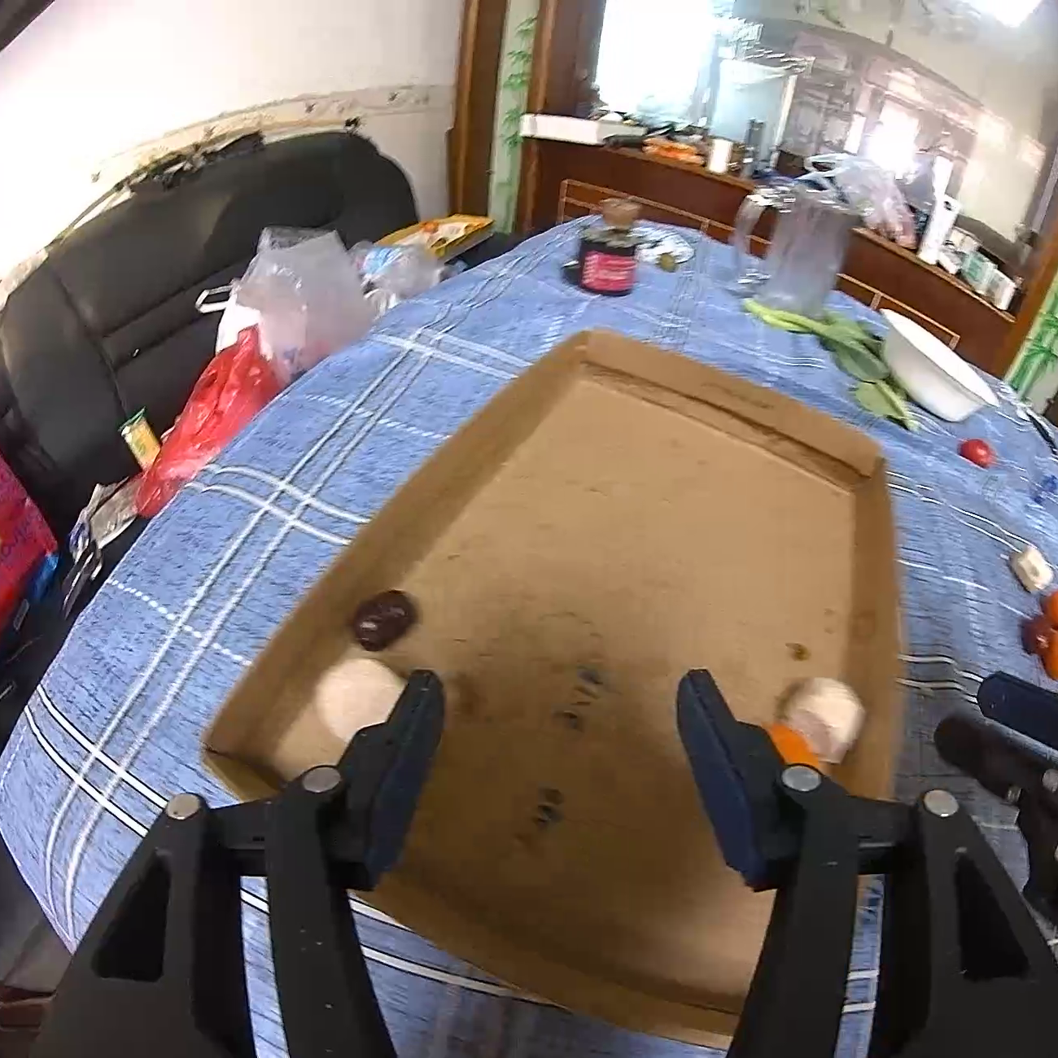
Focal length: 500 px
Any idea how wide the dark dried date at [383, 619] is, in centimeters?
1.9 centimetres.
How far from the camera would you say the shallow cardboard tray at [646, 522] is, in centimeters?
23.8 centimetres.
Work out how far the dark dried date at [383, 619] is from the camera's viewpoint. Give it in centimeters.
17.3 centimetres.
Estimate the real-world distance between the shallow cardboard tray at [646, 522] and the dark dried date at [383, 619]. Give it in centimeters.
13.0 centimetres.
